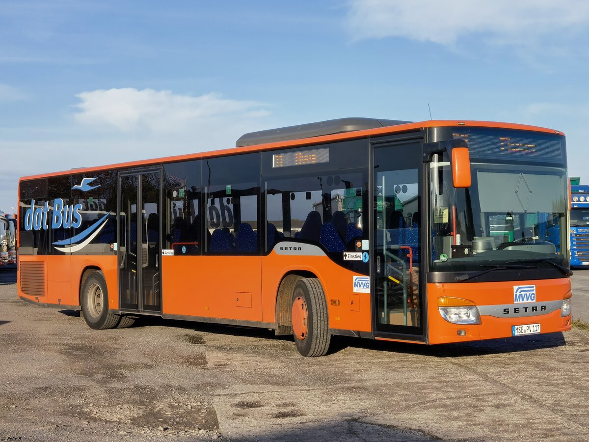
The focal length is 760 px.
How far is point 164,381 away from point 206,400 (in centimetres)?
127

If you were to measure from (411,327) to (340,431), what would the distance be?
3079 millimetres

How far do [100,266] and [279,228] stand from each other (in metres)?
5.04

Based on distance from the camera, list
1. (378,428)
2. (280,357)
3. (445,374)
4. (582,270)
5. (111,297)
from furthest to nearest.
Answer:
1. (582,270)
2. (111,297)
3. (280,357)
4. (445,374)
5. (378,428)

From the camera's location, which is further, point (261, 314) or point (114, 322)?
point (114, 322)

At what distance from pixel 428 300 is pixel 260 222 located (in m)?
3.23

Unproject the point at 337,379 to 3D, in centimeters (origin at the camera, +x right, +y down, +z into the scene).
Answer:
(50, 183, 880)

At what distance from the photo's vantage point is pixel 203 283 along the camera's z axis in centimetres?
1238

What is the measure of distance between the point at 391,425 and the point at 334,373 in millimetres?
2661

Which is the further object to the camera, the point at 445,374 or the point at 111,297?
the point at 111,297

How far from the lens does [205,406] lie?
753 cm

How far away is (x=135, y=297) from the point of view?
1380cm

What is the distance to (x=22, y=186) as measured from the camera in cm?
1691

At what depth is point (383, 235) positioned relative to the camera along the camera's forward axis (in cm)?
963

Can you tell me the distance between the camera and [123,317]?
48.3ft

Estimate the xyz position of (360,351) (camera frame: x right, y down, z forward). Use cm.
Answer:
(95, 188, 1104)

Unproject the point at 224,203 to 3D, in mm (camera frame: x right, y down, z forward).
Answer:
(-1108, -282, 12031)

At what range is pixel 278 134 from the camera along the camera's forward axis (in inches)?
458

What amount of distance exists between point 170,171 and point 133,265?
195 cm

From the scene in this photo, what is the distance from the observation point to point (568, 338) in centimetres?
1199

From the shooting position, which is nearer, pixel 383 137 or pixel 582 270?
pixel 383 137

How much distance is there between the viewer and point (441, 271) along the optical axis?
8.92 meters

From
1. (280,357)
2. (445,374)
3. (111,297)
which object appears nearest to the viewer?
(445,374)
